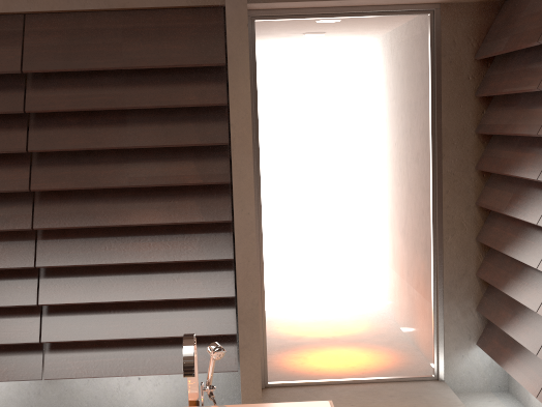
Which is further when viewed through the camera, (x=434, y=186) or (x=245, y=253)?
(x=434, y=186)

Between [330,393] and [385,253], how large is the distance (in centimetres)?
80

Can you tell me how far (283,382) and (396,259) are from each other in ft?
2.97

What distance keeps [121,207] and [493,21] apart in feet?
7.01

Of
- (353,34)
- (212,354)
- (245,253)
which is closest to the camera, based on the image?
(212,354)

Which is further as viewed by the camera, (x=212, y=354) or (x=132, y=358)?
(x=132, y=358)

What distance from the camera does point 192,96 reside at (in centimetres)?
446

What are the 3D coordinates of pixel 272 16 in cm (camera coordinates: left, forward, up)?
(-1, 478, 96)

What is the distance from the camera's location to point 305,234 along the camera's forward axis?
16.0 feet

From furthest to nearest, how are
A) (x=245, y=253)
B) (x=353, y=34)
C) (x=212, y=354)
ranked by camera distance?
(x=353, y=34), (x=245, y=253), (x=212, y=354)

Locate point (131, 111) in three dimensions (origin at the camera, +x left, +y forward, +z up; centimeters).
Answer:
(69, 453, 45)

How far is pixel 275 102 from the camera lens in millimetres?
4823

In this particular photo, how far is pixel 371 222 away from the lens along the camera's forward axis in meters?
4.90

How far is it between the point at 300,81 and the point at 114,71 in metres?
0.97

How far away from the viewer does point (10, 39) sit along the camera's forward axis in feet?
14.6

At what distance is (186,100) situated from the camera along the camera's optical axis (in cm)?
445

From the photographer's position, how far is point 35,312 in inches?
180

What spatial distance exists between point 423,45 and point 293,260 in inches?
51.8

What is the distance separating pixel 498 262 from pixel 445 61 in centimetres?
107

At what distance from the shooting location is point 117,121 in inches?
177

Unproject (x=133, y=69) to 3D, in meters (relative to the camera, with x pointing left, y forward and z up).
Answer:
(0.67, 4.52, 0.65)

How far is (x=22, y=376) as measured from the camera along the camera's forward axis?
14.9 feet

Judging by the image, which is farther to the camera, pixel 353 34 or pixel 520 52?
pixel 353 34
